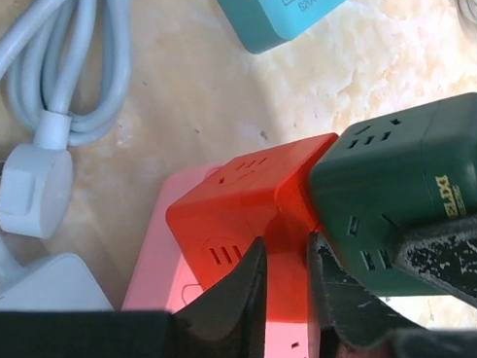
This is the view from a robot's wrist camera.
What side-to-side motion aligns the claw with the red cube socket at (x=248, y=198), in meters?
0.014 m left
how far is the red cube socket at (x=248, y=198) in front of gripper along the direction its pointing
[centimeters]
1.1 cm
